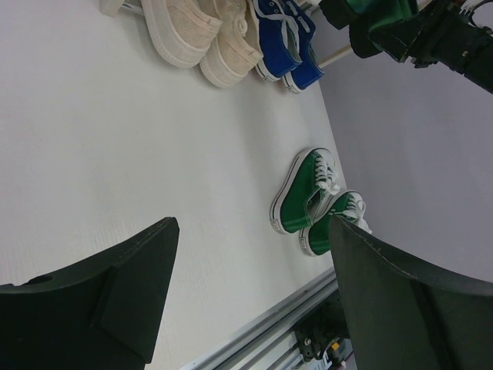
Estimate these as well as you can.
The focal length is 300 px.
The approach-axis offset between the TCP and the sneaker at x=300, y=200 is 26.3 cm.
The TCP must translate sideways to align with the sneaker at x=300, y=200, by 9.1 cm to the right.
